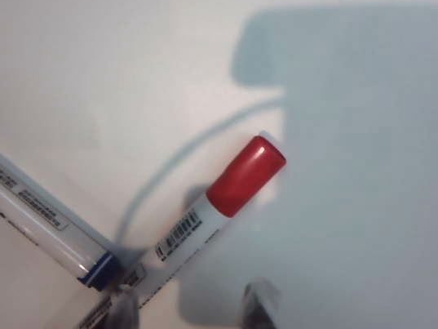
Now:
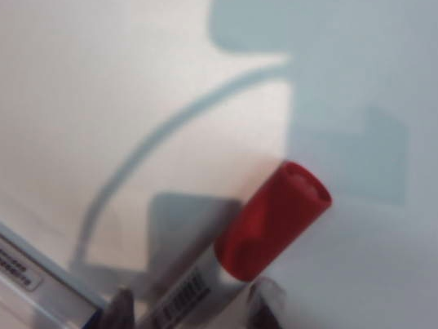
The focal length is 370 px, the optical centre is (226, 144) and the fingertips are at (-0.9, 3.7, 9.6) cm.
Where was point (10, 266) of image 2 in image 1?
[44, 211]
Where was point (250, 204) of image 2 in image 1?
[233, 163]
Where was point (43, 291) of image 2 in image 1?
[68, 232]
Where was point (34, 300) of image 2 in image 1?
[60, 237]
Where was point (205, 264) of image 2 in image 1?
[200, 204]
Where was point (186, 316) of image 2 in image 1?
[183, 242]
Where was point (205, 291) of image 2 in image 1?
[198, 223]
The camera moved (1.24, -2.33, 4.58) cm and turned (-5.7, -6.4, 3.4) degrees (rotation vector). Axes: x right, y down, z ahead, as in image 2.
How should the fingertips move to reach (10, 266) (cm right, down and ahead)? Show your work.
Same point in image 1: (44, 211)
Lens distortion: small
Corrected for the turn = (44, 211) rotated by (5.7, 6.4, -3.4) degrees = (98, 180)
Shift in x = 98 − 10 = 88 px
Pixels from centre = 98 − 226 = -128 px
Depth = (focal length × move right − pixels from centre × move ahead) ÷ shift = (370 × 1.24 − (-128) × 4.58) ÷ 88 = (458.8 − (-586.24)) ÷ 88 = 1045.04 ÷ 88 = 11.9 cm
Right of the camera = (x − centre x) × depth ÷ focal length = (10 − 226) × 11.9 ÷ 370 = -6.9 cm
Down from the camera = (y − centre y) × depth ÷ focal length = (266 − 144) × 11.9 ÷ 370 = 3.9 cm
From the fingertips = (right, down, depth) − fingertips = (-6.9, 3.9, 11.9) − (-0.9, 3.7, 9.6) = (-6.0, 0.2, 2.3) cm
Would the fingertips close on that exact spot? no
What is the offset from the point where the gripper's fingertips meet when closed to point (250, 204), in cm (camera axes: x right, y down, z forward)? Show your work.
Same point in image 1: (233, 163)
Lens distortion: small
Corrected for the turn = (233, 163) rotated by (5.7, 6.4, -3.4) degrees = (275, 124)
Shift in y = 124 − 204 = -80 px
Pixels from centre = 124 − 144 = -20 px
Depth = (focal length × move down − pixels from centre × move ahead) ÷ shift = (370 × (-2.33) − (-20) × 4.58) ÷ (-80) = (-862.1 − (-91.6)) ÷ (-80) = -770.5 ÷ (-80) = 9.6 cm
Right of the camera = (x − centre x) × depth ÷ focal length = (250 − 226) × 9.6 ÷ 370 = 0.6 cm
Down from the camera = (y − centre y) × depth ÷ focal length = (204 − 144) × 9.6 ÷ 370 = 1.6 cm
From the fingertips = (right, down, depth) − fingertips = (0.6, 1.6, 9.6) − (-0.9, 3.7, 9.6) = (1.5, -2.1, 0.0) cm
Would the fingertips close on that exact spot? no
